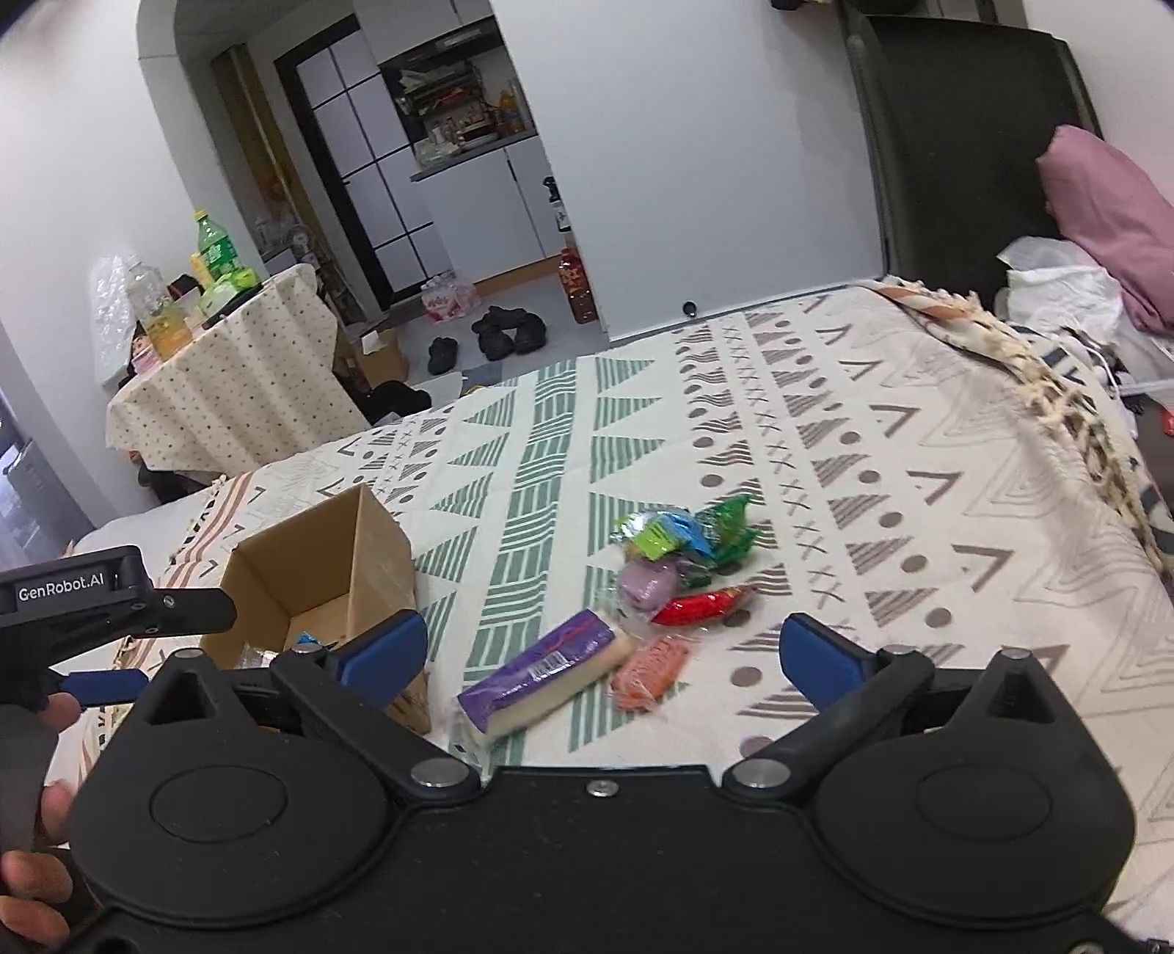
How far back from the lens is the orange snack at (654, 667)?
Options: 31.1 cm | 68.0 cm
31.1 cm
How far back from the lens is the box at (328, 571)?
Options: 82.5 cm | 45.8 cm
45.8 cm
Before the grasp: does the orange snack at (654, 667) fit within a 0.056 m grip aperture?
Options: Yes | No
Yes
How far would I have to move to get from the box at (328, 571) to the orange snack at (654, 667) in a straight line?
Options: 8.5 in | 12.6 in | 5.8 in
12.6 in
